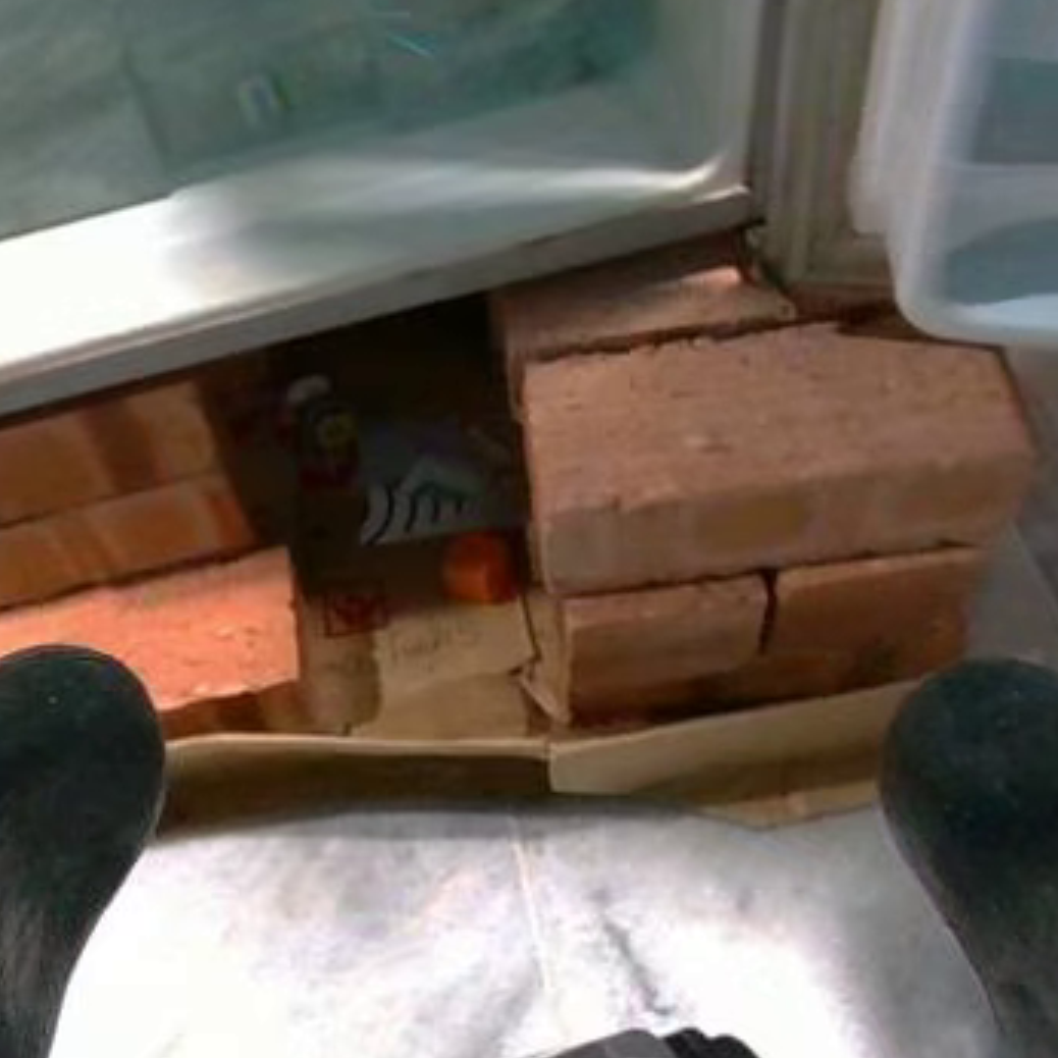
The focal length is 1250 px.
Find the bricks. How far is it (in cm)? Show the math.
Pixel: (769, 460)
Opposite edges: (531, 481), (1026, 423)
Apparent size = √((1026 - 531)² + (481 - 423)²) = 498 px
Physical size ≈ 21.0 cm
Depth = focal length × physical size / apparent size = 1250 × 21.0 / 498 = 52.7 cm
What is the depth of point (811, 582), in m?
0.576
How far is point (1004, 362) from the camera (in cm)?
54.2
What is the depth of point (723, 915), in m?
0.632
